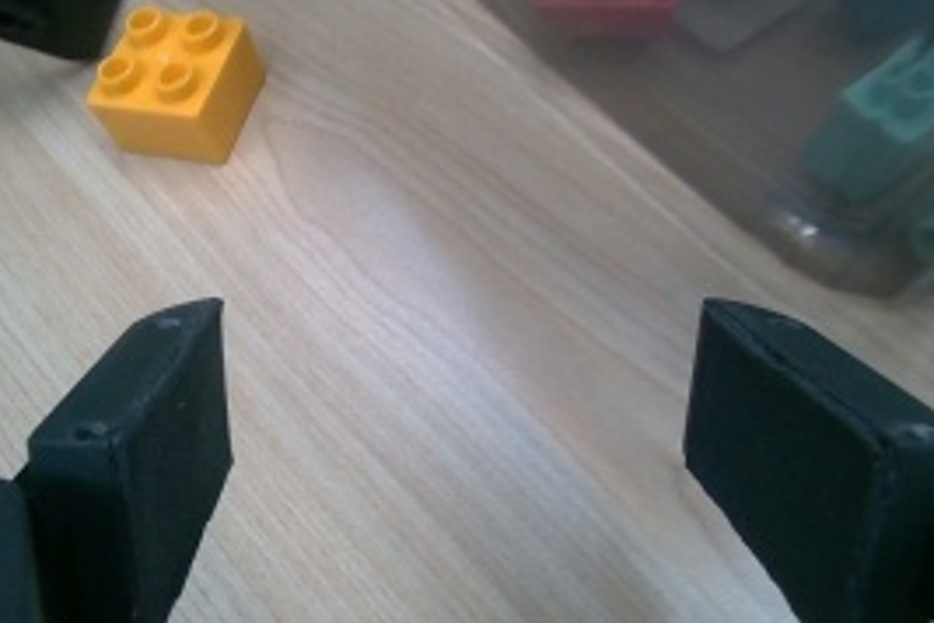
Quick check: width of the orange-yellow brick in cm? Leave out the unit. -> 3.8
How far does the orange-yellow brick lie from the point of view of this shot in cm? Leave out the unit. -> 18.2
